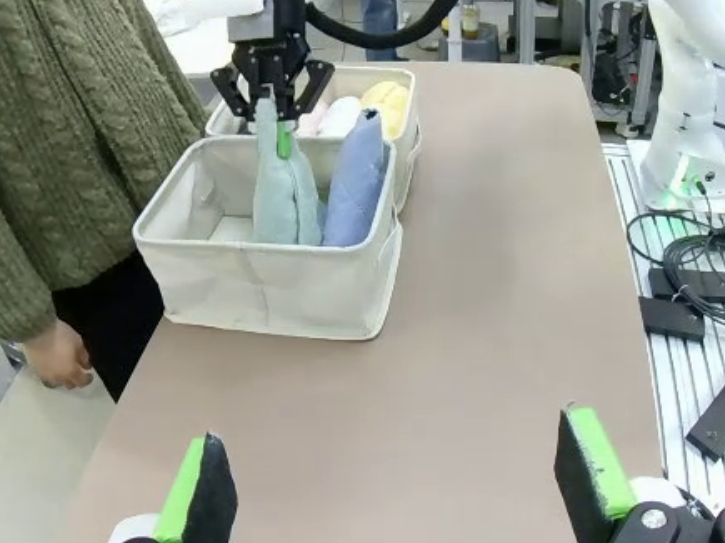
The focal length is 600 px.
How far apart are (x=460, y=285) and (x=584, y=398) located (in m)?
0.227

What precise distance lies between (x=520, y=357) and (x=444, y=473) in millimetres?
193

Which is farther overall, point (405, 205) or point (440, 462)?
point (405, 205)

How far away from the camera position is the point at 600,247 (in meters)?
0.873

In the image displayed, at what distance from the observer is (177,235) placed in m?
0.722

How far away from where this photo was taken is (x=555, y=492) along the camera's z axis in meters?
0.565

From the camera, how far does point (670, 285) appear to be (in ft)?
3.255

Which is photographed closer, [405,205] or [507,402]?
[507,402]

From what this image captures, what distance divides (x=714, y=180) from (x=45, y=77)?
4.095 ft

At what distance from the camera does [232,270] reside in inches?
26.35

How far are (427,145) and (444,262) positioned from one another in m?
0.328

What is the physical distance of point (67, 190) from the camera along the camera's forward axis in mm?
641

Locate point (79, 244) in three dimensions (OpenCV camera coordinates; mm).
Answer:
(-342, -34, 676)

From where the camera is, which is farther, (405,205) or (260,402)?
(405,205)

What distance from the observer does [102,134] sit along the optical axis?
66.3 centimetres

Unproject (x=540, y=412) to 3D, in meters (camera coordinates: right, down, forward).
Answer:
(0.200, 0.156, 0.645)

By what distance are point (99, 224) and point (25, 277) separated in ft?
0.421

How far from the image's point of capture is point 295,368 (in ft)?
2.211

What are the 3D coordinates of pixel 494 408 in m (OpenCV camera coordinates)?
(0.146, 0.151, 0.645)

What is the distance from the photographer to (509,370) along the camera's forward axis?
2.258ft

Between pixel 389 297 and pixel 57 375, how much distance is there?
41.2 centimetres
